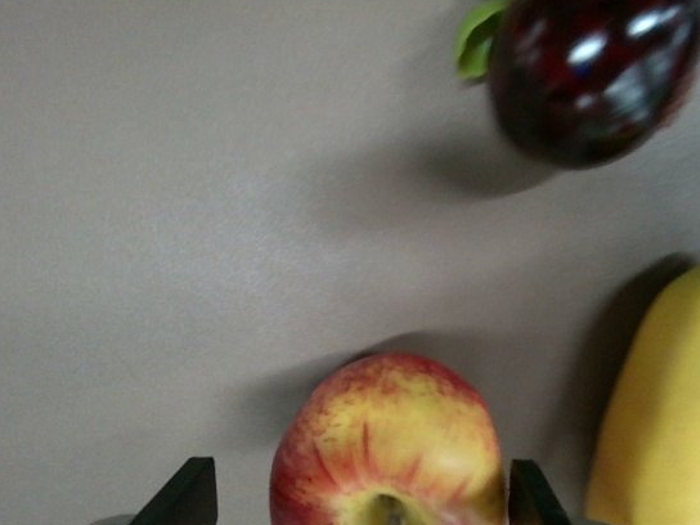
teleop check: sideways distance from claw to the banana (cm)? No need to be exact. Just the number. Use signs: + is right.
10
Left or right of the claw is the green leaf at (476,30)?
right
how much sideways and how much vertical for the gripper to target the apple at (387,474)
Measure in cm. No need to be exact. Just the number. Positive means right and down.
(1, -2)
